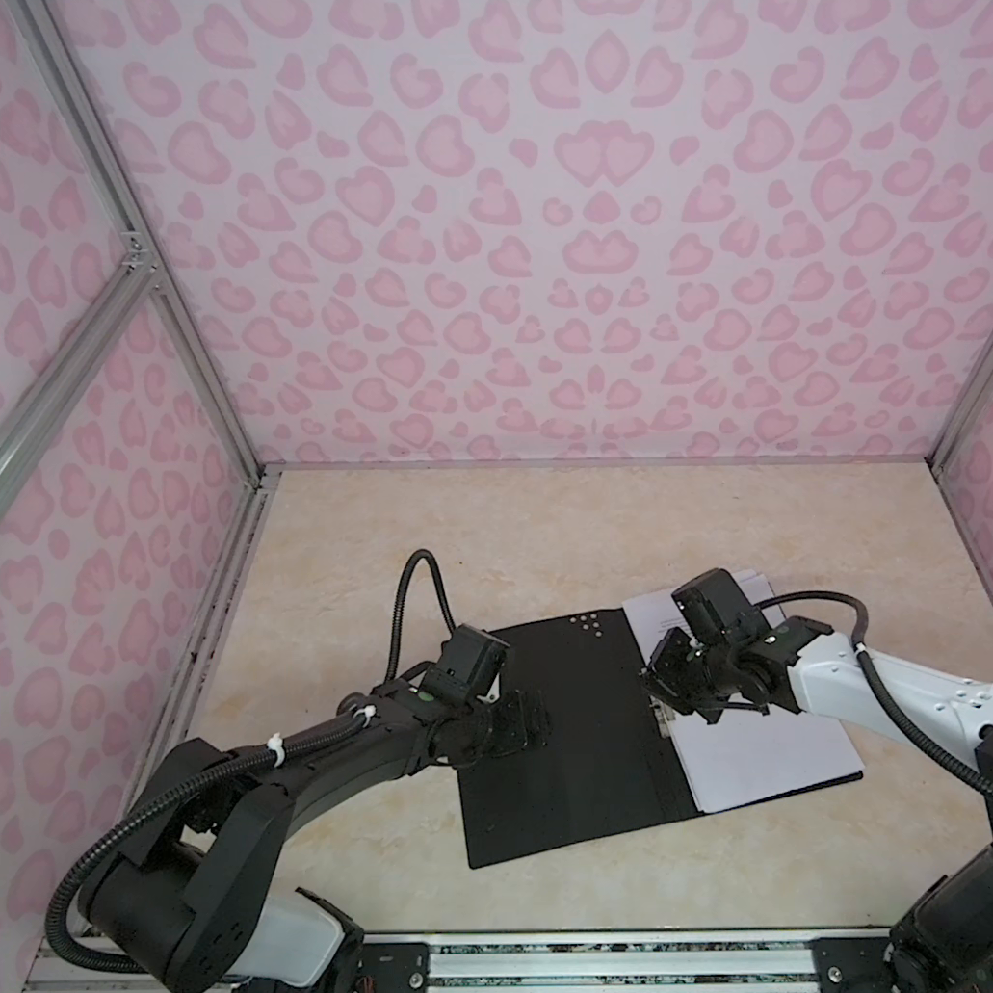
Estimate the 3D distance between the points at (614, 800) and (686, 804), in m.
0.085
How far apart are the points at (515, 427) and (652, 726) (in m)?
0.547
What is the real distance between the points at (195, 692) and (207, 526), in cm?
28.6
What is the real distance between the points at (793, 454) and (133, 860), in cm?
111.0
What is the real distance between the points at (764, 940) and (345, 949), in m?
0.439
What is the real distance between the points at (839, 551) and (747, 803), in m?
0.439
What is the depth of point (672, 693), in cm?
80.0
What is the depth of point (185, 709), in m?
0.978
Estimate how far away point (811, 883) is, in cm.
81.2
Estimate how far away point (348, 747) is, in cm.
55.2
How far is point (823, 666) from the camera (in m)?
0.607
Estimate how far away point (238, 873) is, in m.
0.432
